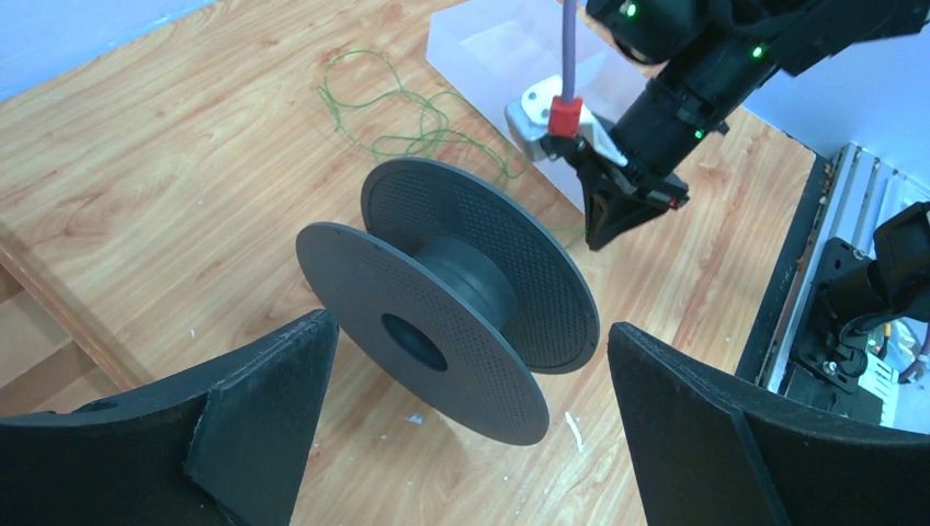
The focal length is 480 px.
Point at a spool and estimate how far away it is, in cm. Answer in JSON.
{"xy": [434, 307], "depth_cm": 24.1}
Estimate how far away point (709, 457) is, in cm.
8.4
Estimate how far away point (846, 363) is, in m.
0.491
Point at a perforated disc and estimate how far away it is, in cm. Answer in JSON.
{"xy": [428, 199], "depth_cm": 29.5}
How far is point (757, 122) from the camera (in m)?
0.667
